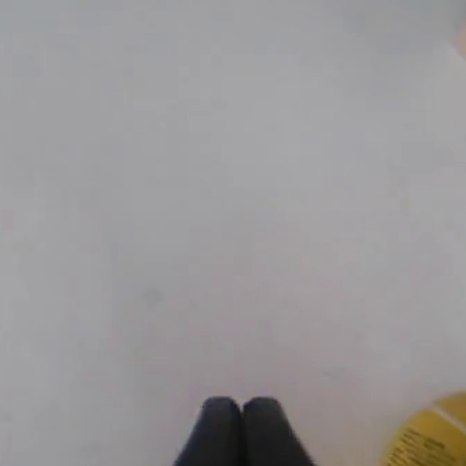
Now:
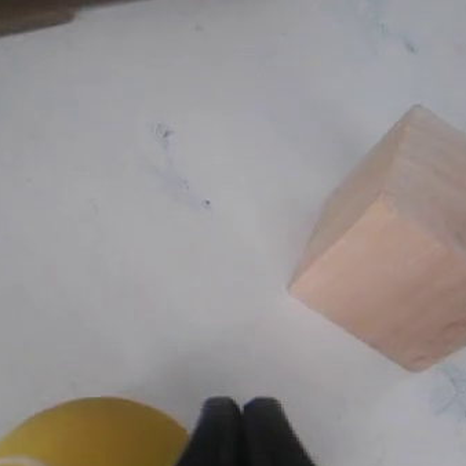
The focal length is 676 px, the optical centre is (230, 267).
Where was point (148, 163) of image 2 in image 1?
out of view
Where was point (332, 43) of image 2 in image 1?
out of view
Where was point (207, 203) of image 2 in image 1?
out of view
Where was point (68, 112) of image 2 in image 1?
out of view
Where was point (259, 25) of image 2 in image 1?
out of view
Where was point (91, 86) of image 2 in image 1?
out of view
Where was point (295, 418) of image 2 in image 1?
[409, 117]
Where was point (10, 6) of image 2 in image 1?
out of view
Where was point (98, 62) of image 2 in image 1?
out of view
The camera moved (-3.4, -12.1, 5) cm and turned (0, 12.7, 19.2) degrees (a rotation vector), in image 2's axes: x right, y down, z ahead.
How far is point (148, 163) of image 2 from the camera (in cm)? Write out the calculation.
In image 1: out of view, so can't triangulate
Depth ~ 26.1 cm
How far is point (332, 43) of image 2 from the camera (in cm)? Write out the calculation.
In image 1: out of view, so can't triangulate
Depth ~ 35.5 cm
